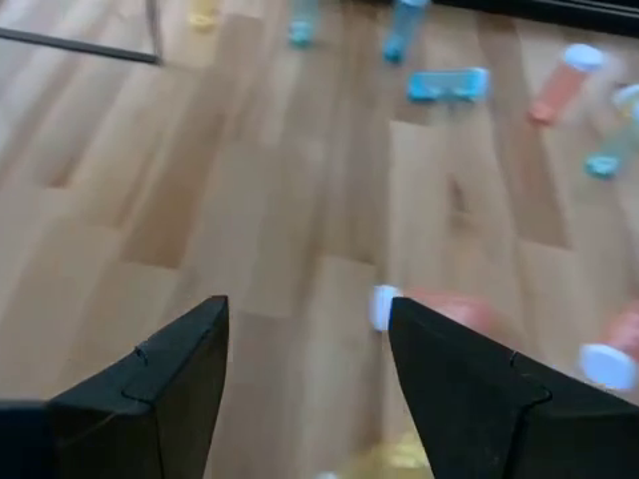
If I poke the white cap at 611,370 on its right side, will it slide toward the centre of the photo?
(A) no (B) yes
B

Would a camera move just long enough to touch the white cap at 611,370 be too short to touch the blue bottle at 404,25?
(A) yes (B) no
A

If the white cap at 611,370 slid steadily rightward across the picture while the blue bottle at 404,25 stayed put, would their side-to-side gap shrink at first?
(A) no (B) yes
A

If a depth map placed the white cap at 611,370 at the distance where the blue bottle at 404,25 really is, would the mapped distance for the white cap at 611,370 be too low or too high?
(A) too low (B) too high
B

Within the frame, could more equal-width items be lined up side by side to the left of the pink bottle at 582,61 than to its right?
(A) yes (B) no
A

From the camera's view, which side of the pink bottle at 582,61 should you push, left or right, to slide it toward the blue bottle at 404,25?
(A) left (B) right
B

